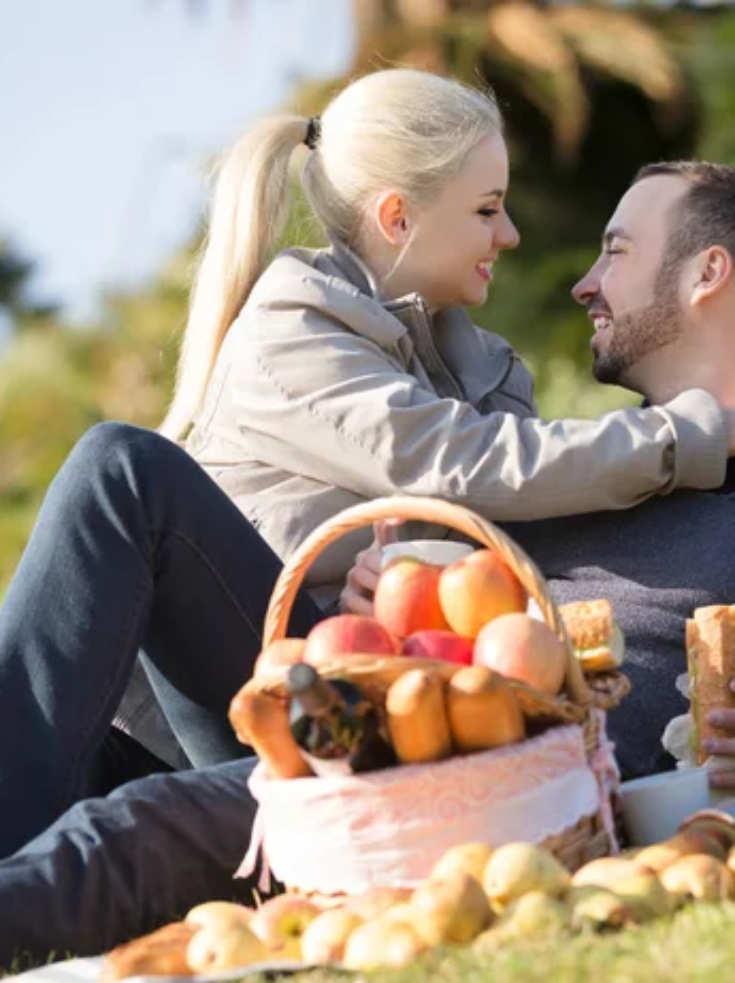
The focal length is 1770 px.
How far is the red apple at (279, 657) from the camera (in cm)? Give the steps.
Edge pixels: (257, 659), (303, 659)
Physical size ~ 7.9 cm
Size in the image = 303 - 257 = 46 px
Distance = focal length * physical size / size in the image = 1770 * 7.9 / 46 = 304.0 cm
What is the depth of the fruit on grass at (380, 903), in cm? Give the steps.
Edge pixels: (355, 912), (411, 888)
Physical size ~ 10.0 cm
Size in the image = sqrt((411 - 355)**2 + (912 - 888)**2) = 61 px
Distance = focal length * physical size / size in the image = 1770 * 10.0 / 61 = 290.2 cm
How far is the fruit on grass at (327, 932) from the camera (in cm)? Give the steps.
Edge pixels: (344, 906), (311, 964)
Physical size ~ 10.6 cm
Size in the image = sqrt((344 - 311)**2 + (964 - 906)**2) = 67 px
Distance = focal length * physical size / size in the image = 1770 * 10.6 / 67 = 280.0 cm
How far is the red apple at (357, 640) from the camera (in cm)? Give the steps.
Edge pixels: (302, 658), (398, 646)
Physical size ~ 16.5 cm
Size in the image = sqrt((398 - 302)**2 + (658 - 646)**2) = 97 px
Distance = focal length * physical size / size in the image = 1770 * 16.5 / 97 = 301.1 cm
